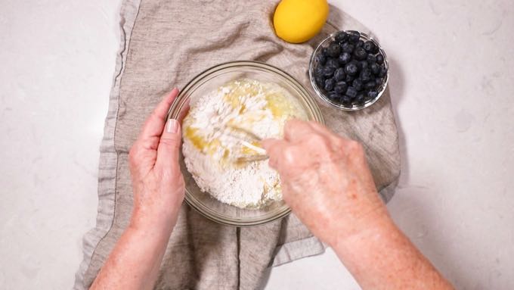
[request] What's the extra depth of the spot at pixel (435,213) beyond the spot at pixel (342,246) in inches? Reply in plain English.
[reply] The camera's distance to the spot at pixel (435,213) is greater than its distance to the spot at pixel (342,246) by 9.7 in.
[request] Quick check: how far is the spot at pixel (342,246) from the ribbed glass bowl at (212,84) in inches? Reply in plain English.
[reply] The 3D distance between the spot at pixel (342,246) and the ribbed glass bowl at (212,84) comes to 11.4 in.
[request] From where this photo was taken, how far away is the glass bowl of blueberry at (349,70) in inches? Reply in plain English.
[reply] The picture puts the glass bowl of blueberry at (349,70) at a depth of 27.9 in.
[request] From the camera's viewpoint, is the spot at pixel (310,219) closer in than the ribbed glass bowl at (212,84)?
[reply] Yes
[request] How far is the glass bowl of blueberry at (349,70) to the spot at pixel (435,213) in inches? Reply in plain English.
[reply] Between the glass bowl of blueberry at (349,70) and the spot at pixel (435,213), the distance is 10.9 in.
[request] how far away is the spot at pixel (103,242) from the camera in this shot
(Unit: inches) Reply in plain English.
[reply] Judging by eye, the spot at pixel (103,242) is 29.3 in from the camera.
